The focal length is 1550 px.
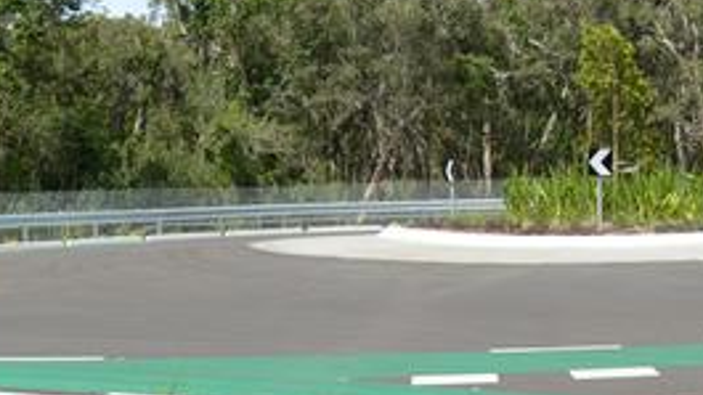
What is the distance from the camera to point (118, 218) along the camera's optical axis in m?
39.8

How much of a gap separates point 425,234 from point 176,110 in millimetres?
38009

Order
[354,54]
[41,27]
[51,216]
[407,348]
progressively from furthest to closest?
1. [354,54]
2. [41,27]
3. [51,216]
4. [407,348]

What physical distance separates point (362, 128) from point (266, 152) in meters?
8.34

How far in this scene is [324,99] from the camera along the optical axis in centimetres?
6503

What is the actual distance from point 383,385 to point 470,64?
185ft

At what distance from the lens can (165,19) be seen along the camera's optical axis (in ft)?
236

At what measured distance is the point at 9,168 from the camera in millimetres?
61328

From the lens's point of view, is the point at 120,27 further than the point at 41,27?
Yes

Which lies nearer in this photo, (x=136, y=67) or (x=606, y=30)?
(x=606, y=30)

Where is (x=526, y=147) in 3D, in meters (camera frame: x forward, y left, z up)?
(77.19, -8.78, 2.52)

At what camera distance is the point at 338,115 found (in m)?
66.6

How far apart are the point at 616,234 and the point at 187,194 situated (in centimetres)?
1813

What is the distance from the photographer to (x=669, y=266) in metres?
23.2

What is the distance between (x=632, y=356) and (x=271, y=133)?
173ft

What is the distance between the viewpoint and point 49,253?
3300 centimetres

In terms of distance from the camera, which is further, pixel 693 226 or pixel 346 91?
pixel 346 91

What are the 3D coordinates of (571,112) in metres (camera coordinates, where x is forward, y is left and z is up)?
(76.44, -10.96, 4.22)

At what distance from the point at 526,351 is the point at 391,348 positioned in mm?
1211

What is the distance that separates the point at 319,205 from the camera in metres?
43.6

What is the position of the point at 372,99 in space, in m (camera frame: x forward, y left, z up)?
(66.08, -0.91, 4.20)

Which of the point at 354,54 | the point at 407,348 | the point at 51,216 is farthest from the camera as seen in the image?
the point at 354,54

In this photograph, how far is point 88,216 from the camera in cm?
3916
